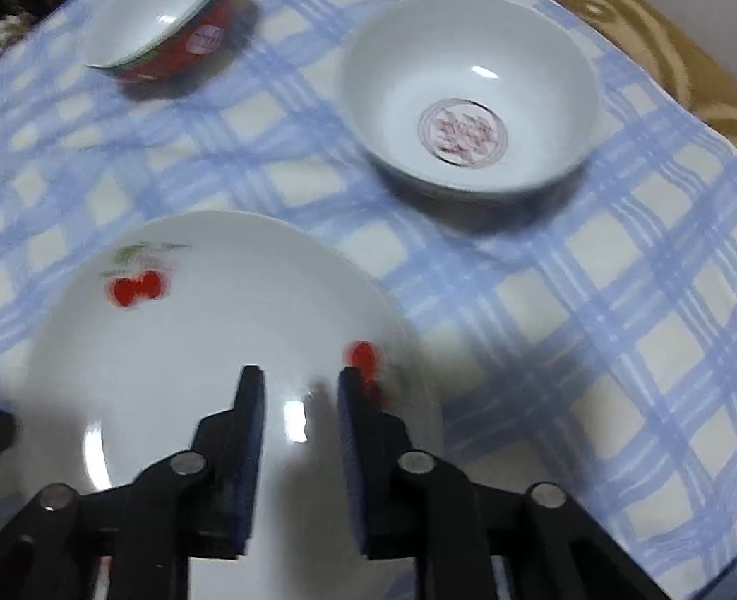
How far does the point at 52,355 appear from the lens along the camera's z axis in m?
0.167

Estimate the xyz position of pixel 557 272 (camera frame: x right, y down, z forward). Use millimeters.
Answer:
(83, -11, 178)

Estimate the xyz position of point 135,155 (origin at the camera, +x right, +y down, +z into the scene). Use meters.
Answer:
(-0.127, -0.080, 0.206)

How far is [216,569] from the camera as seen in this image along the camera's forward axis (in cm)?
15.4

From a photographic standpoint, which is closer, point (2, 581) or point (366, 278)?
point (2, 581)

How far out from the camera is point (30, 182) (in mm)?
214

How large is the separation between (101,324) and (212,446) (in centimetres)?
13.5

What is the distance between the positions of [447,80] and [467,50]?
0.066 feet

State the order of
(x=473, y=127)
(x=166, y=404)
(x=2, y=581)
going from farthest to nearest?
1. (x=473, y=127)
2. (x=166, y=404)
3. (x=2, y=581)

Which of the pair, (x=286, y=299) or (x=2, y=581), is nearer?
(x=2, y=581)

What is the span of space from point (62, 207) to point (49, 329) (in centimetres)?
9.0

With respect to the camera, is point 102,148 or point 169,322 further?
point 102,148

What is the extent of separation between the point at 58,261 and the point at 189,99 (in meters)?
0.124

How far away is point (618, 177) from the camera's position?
186 millimetres

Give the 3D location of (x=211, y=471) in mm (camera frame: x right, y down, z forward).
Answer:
(-29, 34, 76)

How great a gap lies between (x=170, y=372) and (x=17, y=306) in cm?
12.1

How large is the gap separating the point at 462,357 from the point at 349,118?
0.103 meters

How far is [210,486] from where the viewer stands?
74 millimetres

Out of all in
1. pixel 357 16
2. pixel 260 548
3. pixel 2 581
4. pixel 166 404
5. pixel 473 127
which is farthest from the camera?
pixel 357 16

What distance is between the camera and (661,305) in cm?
16.7

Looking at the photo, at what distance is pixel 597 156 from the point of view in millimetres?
189

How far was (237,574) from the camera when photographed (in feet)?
0.497

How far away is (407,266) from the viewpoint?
176mm
